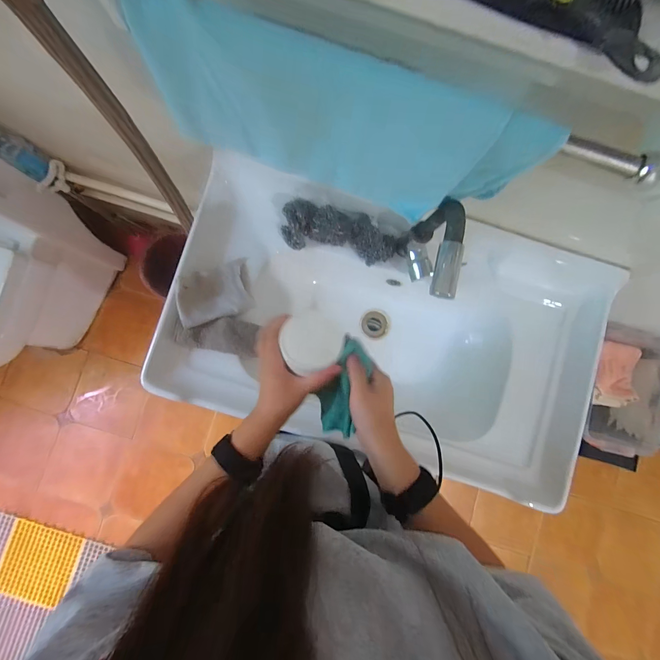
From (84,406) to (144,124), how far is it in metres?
1.070

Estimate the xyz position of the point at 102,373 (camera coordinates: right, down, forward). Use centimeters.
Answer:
(-95.4, 18.4, 125.6)

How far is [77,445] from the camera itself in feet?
4.039

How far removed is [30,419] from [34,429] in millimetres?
46

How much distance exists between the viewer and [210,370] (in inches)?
23.16

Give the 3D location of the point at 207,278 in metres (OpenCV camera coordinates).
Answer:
(-0.230, -0.097, 0.564)

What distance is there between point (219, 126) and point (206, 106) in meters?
0.025

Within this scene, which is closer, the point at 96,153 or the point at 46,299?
the point at 96,153

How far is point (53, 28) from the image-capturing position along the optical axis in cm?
33.0

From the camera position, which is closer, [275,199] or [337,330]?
[275,199]

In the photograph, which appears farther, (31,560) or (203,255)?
(31,560)

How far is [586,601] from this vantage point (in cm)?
118.5

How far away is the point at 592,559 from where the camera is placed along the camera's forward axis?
1.207 m

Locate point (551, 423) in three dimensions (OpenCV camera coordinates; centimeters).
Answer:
(42.4, 18.0, 57.4)

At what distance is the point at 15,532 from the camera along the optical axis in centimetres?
108.8

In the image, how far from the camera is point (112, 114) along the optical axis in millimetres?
437

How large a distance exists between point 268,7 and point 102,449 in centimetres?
152.3

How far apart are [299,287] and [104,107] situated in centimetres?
41.0

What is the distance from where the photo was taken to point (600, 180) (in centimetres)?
35.2

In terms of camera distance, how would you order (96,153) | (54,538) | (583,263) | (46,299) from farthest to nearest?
(54,538) → (46,299) → (96,153) → (583,263)

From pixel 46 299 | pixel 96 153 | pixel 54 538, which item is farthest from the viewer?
pixel 54 538

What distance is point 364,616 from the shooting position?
19.7cm

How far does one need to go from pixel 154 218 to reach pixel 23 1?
37.51 inches
